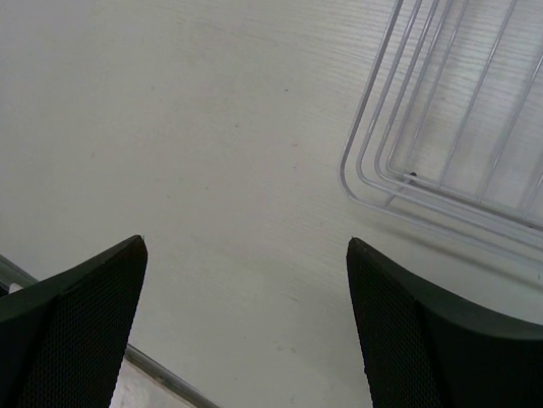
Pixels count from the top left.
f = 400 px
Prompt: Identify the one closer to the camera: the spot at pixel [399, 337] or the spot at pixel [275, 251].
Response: spot at pixel [399, 337]

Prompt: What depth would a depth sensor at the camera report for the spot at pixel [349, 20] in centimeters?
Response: 34.8

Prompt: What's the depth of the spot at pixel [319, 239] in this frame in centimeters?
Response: 37.7

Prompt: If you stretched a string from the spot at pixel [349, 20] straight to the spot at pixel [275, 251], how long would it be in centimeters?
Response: 22.3

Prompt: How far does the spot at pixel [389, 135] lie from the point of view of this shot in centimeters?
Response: 34.3

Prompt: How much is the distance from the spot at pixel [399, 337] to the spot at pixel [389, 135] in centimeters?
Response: 27.5

